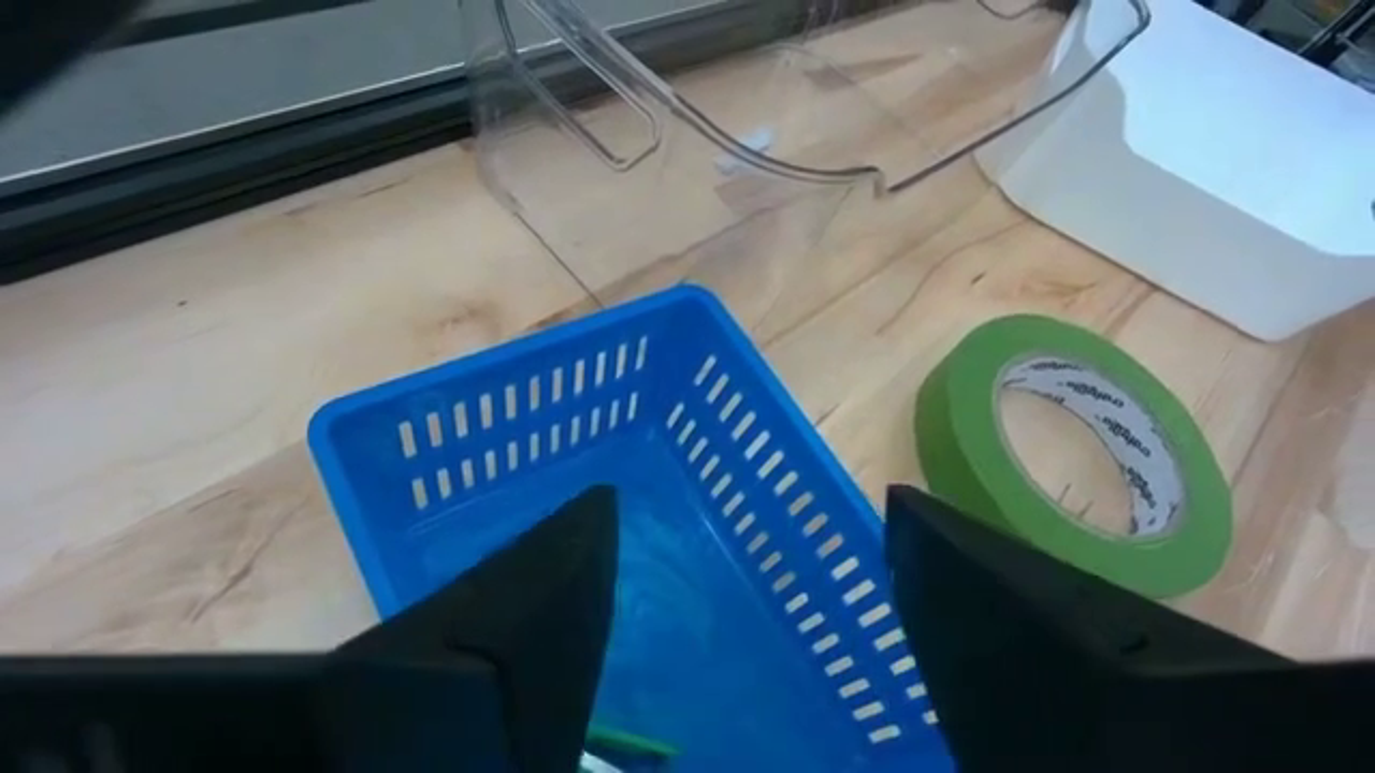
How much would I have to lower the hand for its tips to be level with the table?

10.9 cm

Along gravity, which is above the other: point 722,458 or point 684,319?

point 684,319

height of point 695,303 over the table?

5.7 cm

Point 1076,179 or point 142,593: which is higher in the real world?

point 1076,179

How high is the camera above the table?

20.5 cm

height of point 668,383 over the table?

2.6 cm

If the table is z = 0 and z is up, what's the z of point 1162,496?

1.5 cm

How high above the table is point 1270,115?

5.4 cm

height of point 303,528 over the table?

0.0 cm

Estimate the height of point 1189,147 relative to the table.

2.0 cm

